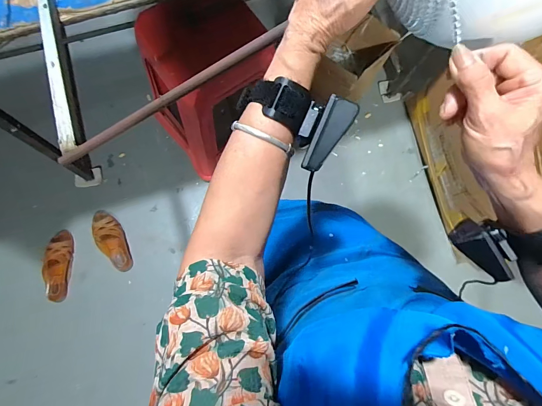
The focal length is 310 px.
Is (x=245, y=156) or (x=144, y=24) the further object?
(x=144, y=24)

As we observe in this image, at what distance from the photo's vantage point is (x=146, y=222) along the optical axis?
113.6 centimetres

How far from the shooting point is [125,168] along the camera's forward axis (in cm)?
113.5

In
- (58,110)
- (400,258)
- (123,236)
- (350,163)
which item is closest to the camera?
(58,110)

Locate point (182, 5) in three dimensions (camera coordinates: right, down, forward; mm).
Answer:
(-208, -460, 716)

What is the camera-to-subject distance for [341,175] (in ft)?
3.85

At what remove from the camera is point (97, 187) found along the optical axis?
43.64 inches

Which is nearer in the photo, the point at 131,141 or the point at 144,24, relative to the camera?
the point at 144,24

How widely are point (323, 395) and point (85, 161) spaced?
3.873ft

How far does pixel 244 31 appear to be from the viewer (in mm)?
770

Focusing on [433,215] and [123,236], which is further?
[433,215]

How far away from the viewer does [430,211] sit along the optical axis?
119.3cm

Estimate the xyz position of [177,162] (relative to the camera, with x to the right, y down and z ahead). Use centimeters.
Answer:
(-37.1, -15.9, 121.5)

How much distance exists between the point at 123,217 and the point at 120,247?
0.373ft

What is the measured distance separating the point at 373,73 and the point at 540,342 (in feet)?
3.94

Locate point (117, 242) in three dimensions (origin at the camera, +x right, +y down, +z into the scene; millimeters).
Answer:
(-529, 137, 1046)

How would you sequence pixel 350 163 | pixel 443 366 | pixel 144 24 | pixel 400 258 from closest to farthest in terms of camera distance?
pixel 443 366 < pixel 400 258 < pixel 144 24 < pixel 350 163

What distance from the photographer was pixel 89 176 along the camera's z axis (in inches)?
44.03

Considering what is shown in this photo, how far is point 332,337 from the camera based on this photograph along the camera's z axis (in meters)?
0.26

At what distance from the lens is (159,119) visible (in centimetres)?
102.8

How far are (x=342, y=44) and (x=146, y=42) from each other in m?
0.78

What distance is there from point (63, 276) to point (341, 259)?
3.110 ft

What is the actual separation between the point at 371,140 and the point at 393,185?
0.19 metres
